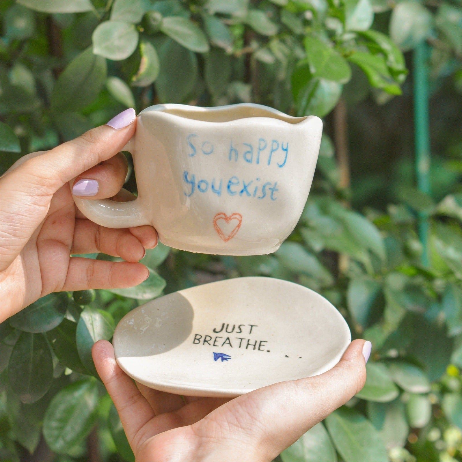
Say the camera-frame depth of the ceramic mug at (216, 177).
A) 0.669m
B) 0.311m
B) 0.311m
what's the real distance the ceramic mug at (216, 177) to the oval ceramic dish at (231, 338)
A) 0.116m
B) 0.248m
A) 0.116m
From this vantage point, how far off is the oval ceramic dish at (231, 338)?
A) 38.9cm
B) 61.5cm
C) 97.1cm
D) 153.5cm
A) 38.9cm
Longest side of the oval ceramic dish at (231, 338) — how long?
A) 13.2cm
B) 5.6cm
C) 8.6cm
A) 13.2cm
